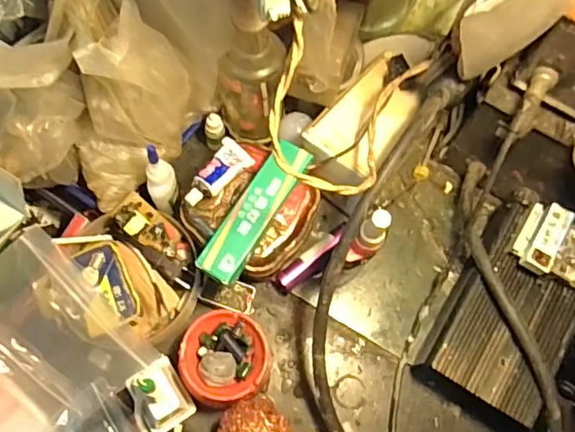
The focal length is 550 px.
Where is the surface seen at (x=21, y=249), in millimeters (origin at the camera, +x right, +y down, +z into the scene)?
(-226, 29, 462)

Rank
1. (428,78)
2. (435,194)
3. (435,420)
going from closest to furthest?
(428,78) < (435,420) < (435,194)

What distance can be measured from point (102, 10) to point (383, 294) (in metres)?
0.369

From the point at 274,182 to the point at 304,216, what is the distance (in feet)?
0.172

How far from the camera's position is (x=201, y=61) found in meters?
0.494

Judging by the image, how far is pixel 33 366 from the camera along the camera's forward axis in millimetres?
460

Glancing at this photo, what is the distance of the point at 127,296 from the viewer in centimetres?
49.8

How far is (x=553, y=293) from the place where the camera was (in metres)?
0.511

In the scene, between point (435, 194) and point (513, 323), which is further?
point (435, 194)

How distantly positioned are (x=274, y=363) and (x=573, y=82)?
35.5 cm

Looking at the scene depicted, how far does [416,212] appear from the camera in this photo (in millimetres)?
595

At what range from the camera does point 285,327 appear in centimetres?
54.9

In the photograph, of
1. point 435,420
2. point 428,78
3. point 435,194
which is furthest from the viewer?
point 435,194

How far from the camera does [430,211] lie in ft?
1.959

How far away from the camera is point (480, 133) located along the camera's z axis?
0.545 m

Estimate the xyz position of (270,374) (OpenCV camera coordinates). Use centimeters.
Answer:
(-1.6, 15.1, 53.1)

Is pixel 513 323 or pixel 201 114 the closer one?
pixel 513 323

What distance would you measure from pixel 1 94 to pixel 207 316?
9.99 inches

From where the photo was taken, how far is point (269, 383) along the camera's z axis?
1.731ft

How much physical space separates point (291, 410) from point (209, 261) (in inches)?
6.48

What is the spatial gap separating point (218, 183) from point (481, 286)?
25.6 centimetres

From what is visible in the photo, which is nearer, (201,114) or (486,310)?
(486,310)

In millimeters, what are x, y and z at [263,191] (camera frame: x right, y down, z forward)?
(-22, -22, 498)
